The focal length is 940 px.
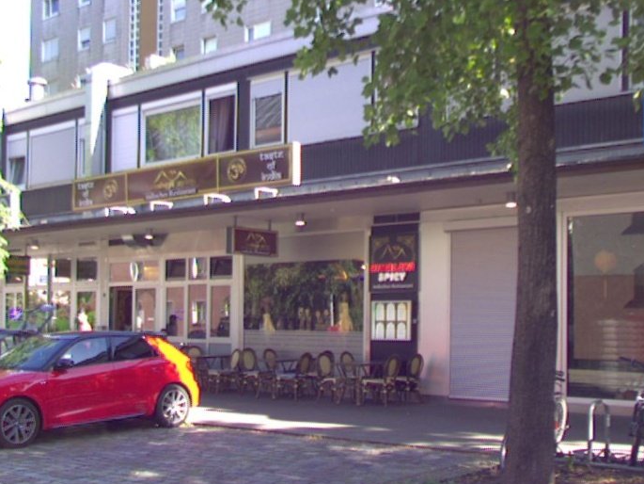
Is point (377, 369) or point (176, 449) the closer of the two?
point (176, 449)

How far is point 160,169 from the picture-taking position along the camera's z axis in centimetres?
1863

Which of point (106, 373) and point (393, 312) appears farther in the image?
point (393, 312)

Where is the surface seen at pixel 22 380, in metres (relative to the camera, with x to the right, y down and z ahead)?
(-3.83, 1.72, 11.84)

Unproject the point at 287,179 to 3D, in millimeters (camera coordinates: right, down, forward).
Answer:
(-614, -1056, 16511)

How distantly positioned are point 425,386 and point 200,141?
7902mm

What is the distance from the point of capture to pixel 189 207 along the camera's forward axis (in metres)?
21.1

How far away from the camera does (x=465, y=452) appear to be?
35.6 feet

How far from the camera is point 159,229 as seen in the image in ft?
66.5

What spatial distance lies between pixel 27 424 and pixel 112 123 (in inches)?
495

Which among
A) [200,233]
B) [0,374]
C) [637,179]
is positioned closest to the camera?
[0,374]

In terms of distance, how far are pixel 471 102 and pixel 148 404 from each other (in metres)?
6.13

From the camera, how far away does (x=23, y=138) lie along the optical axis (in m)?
25.8

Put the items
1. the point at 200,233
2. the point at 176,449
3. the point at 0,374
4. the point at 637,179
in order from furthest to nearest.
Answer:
the point at 200,233
the point at 637,179
the point at 0,374
the point at 176,449

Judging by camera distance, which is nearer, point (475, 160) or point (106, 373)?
point (106, 373)

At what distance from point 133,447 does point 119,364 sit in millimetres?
1674

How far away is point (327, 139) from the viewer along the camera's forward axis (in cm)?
1862

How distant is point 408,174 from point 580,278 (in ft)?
11.9

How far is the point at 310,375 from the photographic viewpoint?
1778 centimetres

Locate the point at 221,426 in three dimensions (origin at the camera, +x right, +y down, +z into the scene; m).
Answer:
(-1.47, 2.61, 13.55)

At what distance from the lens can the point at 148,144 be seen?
2269 centimetres

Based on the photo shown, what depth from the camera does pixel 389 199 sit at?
15615mm

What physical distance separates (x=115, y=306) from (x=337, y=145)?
7.69 m
